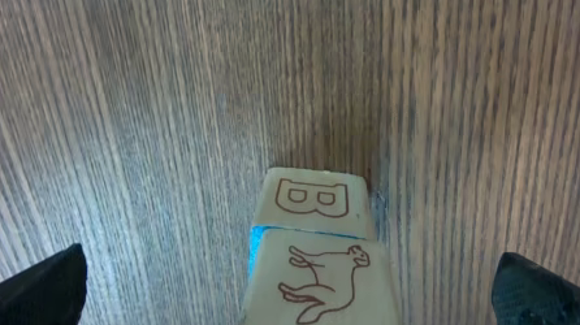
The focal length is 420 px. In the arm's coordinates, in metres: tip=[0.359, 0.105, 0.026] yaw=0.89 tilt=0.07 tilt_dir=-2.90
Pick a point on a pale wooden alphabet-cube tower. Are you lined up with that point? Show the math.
Pale wooden alphabet-cube tower: at (317, 307)
Going straight down, the gripper lands at: (297, 185)
Error right in the picture: about 0.007 m
Error up in the picture: about 0.006 m (measured in the arm's xy plane; from this camera angle, the point appears below the landing spot)
Picture right, in the arm's axes = (cos(yaw), sin(yaw)) = (cos(0.89), sin(0.89)) = (0.629, 0.777)
Picture up, in the arm's axes = (-sin(yaw), cos(yaw)) = (-0.777, 0.629)
Move = error right * picture right + error up * picture up = 0.007 * (0.629, 0.777) + 0.006 * (-0.777, 0.629) = (0.000, 0.009) m
Goal = tip + move = (0.359, 0.105) + (0.000, 0.009) = (0.359, 0.114) m
Distance to move = sqrt(0.000^2 + 0.009^2) = 0.009 m
Lined up (within 0.02 m)? 0.009 < 0.02, so yes
